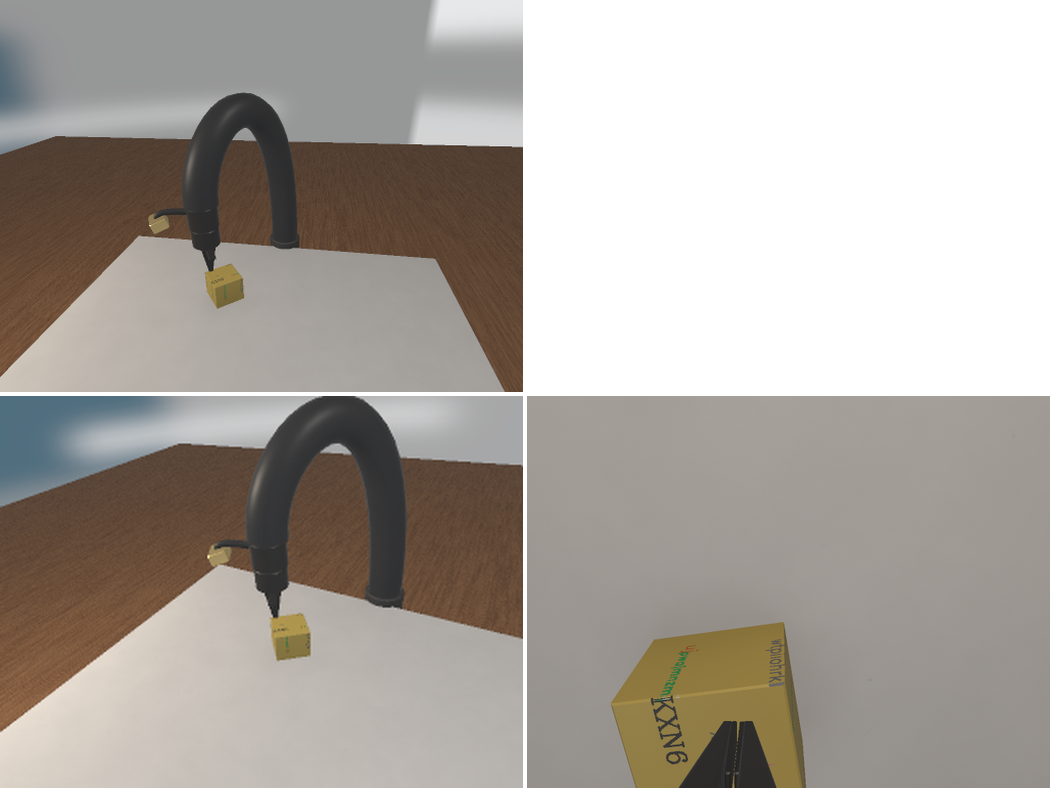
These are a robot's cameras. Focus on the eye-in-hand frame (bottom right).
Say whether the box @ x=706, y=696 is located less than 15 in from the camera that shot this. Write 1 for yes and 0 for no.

1

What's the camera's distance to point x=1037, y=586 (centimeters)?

about 21.4 cm

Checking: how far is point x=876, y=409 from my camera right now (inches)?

about 7.4 in

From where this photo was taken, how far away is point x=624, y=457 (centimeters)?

about 19.2 cm

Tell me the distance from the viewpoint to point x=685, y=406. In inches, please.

about 7.4 in

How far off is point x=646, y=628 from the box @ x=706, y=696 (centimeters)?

about 7.4 cm

